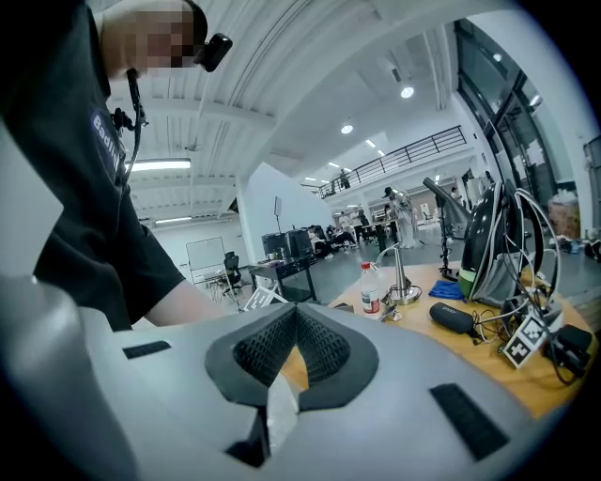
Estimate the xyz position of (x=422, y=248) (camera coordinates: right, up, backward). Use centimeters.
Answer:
(273.5, -25.1, -261.6)

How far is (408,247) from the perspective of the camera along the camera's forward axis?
3.01 metres

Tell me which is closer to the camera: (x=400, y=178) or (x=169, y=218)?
(x=169, y=218)

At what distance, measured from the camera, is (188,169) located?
2.43m

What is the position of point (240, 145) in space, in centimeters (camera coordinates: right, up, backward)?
(-110.2, 170.7, -224.6)

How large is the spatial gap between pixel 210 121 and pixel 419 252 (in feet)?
14.52

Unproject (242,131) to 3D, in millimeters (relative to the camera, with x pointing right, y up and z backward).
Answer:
(-951, 1754, -1926)

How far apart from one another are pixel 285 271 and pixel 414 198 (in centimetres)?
561.7

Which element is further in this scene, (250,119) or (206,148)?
(206,148)

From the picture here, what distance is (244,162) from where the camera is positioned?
2659mm

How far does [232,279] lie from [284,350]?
3832 millimetres

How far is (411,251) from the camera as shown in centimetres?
267.0

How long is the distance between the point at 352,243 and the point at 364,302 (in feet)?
14.39

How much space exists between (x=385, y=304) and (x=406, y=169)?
6.08 m

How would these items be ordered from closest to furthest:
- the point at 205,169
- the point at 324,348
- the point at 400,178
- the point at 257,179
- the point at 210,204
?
1. the point at 324,348
2. the point at 205,169
3. the point at 257,179
4. the point at 210,204
5. the point at 400,178

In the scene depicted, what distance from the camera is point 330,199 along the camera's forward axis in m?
5.11

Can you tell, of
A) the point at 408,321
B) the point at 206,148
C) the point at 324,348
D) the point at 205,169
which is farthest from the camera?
the point at 205,169

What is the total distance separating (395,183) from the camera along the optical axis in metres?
4.89

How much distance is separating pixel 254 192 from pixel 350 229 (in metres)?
3.29

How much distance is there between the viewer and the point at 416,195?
436.2 cm

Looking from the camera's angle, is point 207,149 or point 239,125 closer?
point 239,125

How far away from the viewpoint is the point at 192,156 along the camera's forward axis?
6.791 ft

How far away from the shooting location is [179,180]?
8.419 feet
